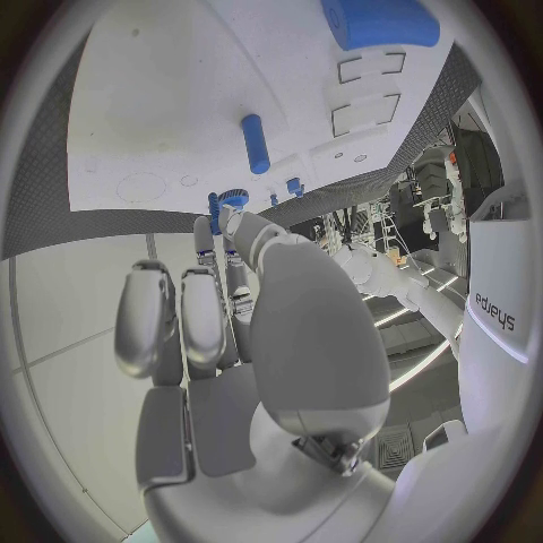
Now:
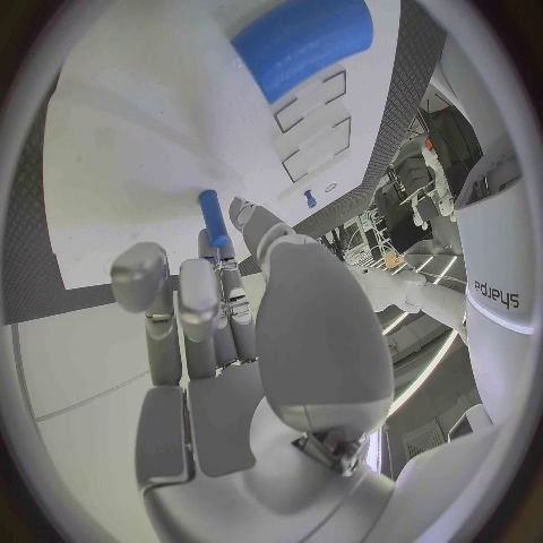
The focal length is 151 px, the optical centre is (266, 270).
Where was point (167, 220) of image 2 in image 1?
[201, 137]
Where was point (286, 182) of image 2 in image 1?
[325, 136]
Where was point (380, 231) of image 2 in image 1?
[388, 226]
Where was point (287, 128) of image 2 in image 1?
[345, 80]
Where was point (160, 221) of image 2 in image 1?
[193, 136]
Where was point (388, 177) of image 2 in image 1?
[406, 175]
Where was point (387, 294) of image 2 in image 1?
[390, 284]
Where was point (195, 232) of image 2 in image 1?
[223, 162]
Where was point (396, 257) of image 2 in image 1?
[399, 257]
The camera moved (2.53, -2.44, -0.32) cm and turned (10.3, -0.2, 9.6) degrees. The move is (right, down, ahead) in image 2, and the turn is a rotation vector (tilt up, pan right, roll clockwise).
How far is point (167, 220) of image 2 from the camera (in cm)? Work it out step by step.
In image 1: (201, 137)
Lens distortion: too large to triangulate
Depth ≈ 12.9 cm
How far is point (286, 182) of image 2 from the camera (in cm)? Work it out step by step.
In image 1: (325, 136)
Lens distortion: too large to triangulate
Depth ≈ 17.6 cm
